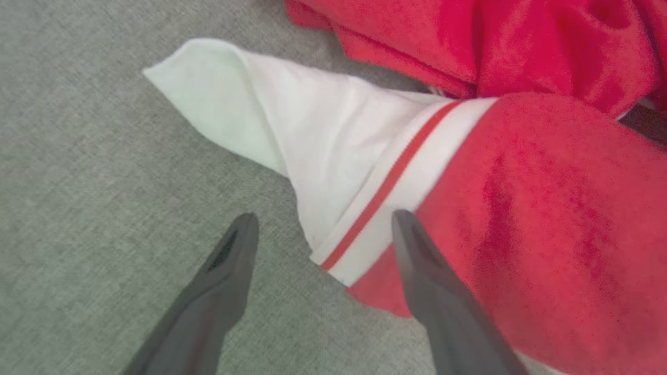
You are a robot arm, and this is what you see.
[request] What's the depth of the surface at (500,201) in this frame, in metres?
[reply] 0.096 metres.
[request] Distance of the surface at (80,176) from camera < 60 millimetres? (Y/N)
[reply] N
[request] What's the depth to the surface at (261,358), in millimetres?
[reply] The depth is 117 millimetres.
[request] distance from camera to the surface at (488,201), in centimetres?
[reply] About 9.8 centimetres from the camera.
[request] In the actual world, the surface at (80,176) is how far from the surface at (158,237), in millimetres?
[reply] Roughly 33 millimetres in a straight line.
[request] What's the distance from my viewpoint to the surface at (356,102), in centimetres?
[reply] Approximately 11.1 centimetres.
